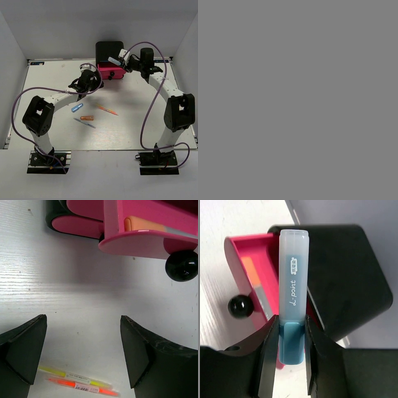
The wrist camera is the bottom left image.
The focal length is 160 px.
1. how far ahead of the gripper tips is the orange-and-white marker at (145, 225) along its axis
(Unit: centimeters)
5.3
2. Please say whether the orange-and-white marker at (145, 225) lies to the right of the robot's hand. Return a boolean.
true
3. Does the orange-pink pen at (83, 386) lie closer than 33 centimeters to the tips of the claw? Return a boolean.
true
